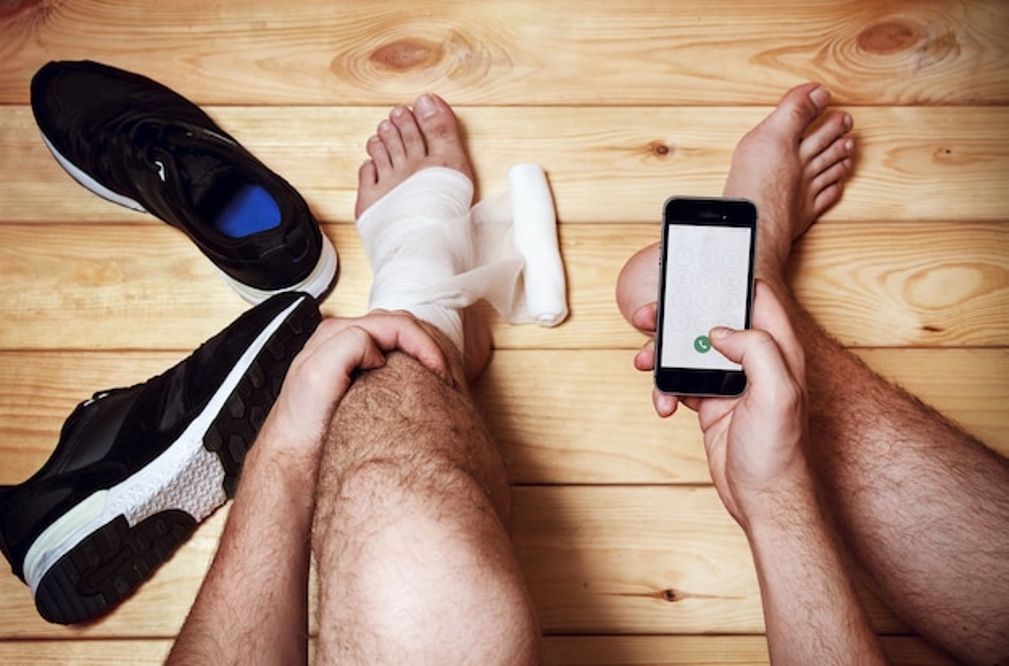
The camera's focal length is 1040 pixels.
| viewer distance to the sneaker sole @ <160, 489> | 75.0 centimeters |
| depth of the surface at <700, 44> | 86.2 centimeters |
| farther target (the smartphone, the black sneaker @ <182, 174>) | the black sneaker |
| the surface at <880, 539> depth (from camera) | 68.7 centimeters |
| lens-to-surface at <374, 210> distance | 81.9 centimeters |
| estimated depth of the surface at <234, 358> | 76.5 centimeters |
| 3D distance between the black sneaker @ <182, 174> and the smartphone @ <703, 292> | 39.8 centimeters |
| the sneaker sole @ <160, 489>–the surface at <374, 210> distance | 26.4 centimeters |
